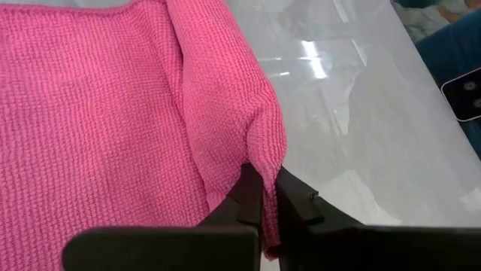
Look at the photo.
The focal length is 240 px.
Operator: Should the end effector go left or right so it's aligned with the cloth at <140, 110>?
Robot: left
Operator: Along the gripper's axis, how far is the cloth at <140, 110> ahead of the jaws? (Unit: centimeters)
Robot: 2.3cm
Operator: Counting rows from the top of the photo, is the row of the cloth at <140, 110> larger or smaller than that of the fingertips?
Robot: smaller
